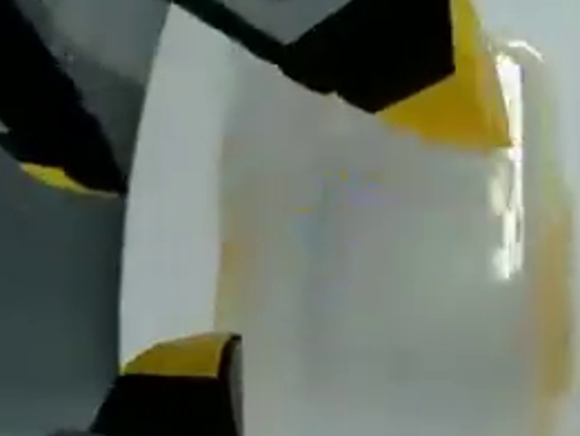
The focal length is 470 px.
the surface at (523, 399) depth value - 17.7 centimetres.
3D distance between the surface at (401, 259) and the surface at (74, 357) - 22.8 centimetres.
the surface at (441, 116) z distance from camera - 7.9 centimetres.
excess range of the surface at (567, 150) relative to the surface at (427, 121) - 10.1 centimetres.
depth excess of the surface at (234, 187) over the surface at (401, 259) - 5.1 centimetres.
